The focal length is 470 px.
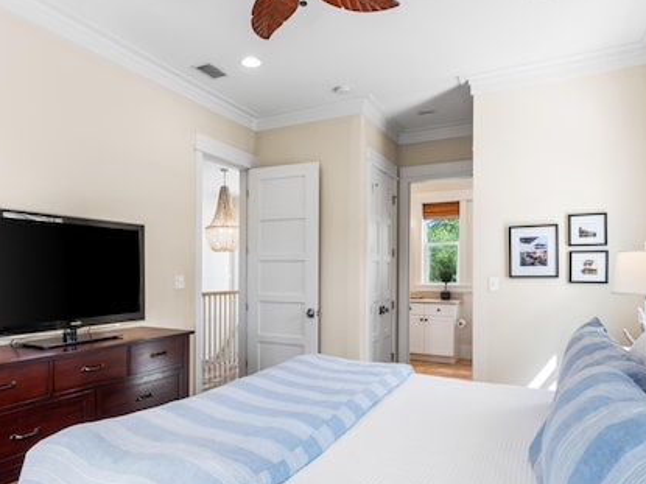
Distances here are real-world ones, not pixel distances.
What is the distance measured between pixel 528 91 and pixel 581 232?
1146 millimetres

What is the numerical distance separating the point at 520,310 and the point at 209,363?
3.42 m

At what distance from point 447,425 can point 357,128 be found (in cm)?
309

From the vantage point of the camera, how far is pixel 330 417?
1664mm

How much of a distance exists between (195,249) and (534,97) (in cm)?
290

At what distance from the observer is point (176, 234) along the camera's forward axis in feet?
12.2

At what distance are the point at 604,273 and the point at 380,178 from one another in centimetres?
213

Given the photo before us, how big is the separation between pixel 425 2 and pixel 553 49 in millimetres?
1171

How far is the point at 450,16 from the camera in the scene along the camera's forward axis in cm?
305

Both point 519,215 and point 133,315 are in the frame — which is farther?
point 519,215

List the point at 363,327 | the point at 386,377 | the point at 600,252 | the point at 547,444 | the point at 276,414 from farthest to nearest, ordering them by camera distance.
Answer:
the point at 363,327 → the point at 600,252 → the point at 386,377 → the point at 276,414 → the point at 547,444

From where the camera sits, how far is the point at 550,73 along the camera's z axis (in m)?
3.75

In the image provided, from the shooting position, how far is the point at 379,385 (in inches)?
85.5

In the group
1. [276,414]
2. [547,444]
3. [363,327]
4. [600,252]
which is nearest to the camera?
[547,444]

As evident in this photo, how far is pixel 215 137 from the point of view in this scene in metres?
4.25

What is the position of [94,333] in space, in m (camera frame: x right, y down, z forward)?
(-1.44, 0.58, 2.85)

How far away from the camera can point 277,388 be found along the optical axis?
2.04 meters

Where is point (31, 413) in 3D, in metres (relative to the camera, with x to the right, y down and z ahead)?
(-1.37, 0.81, 2.08)

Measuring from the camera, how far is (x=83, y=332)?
287cm

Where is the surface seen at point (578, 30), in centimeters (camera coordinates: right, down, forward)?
(161, -133, 326)

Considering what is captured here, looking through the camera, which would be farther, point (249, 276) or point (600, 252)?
point (249, 276)

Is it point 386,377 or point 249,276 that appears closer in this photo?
point 386,377

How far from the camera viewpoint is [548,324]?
367 cm
